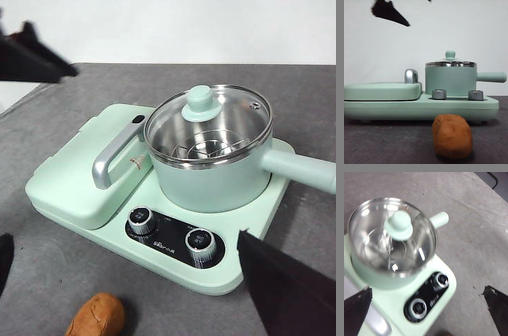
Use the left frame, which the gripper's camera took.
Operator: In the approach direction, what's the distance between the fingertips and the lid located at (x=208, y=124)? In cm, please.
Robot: 28.2
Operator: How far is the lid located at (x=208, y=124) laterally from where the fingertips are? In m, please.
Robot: 0.103 right
